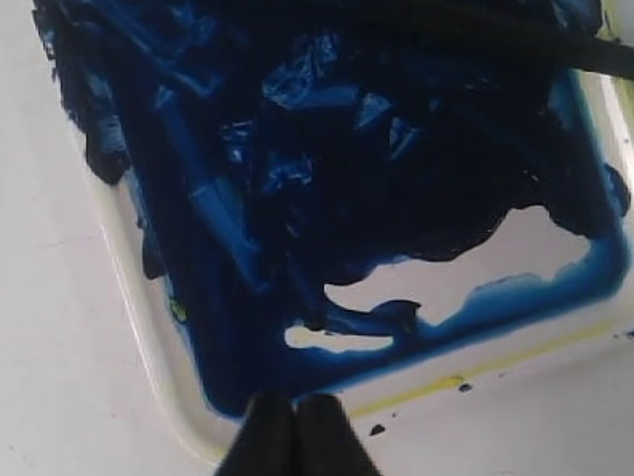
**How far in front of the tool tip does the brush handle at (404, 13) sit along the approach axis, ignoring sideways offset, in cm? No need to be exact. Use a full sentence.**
Ignoring sideways offset, the brush handle at (404, 13) is ahead of the fingertips along the gripper's axis by 19 centimetres.

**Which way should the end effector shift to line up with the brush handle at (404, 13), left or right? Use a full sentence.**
In the photo, the brush handle at (404, 13) is found to the right of the gripper.

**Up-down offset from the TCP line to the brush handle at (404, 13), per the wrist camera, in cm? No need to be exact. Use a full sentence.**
The up/down move of the end effector in its own frame that lines it up with the brush handle at (404, 13) is 5 centimetres up.

